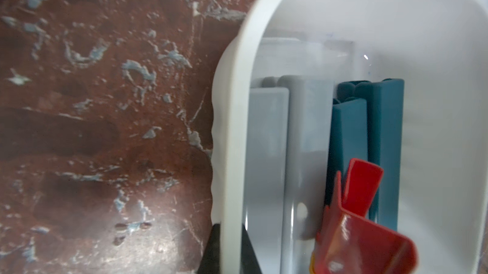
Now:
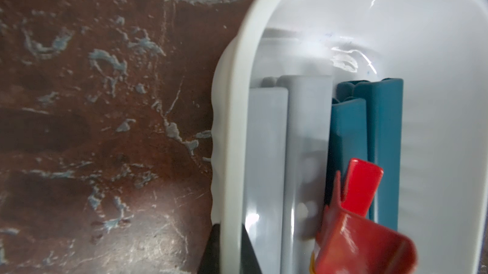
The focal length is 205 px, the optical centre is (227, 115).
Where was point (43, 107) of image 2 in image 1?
[78, 113]
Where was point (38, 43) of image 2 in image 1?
[77, 52]
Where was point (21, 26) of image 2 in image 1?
[62, 37]
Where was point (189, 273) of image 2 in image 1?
out of view
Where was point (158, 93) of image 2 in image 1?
[183, 103]
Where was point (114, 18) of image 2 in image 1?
[147, 31]
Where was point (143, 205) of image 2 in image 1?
[164, 209]
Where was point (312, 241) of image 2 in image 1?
moved
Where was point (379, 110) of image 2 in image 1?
moved
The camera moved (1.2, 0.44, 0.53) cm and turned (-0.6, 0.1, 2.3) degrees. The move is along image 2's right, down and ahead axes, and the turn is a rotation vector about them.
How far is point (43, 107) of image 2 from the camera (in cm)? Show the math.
Match in image 1: (78, 113)
Lens distortion: small
Without the rotation = (78, 113) rotated by (0.6, -0.1, -2.3) degrees = (77, 117)
Disparity in x = 77 - 43 = 34 px
Pixels from centre = 77 - 227 = -150 px
Depth = (focal length * move right - pixels from centre * move ahead) / disparity = (205 * 1.2 - (-150) * 0.53) / 34 = (246 - (-79.5)) / 34 = 325.5 / 34 = 9.6 cm
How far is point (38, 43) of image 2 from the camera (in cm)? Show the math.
Match in image 1: (77, 52)
Lens distortion: small
Without the rotation = (77, 52) rotated by (0.6, -0.1, -2.3) degrees = (74, 56)
Disparity in x = 74 - 38 = 36 px
Pixels from centre = 74 - 227 = -153 px
Depth = (focal length * move right - pixels from centre * move ahead) / disparity = (205 * 1.2 - (-153) * 0.53) / 36 = (246 - (-81.09)) / 36 = 327.09 / 36 = 9.1 cm
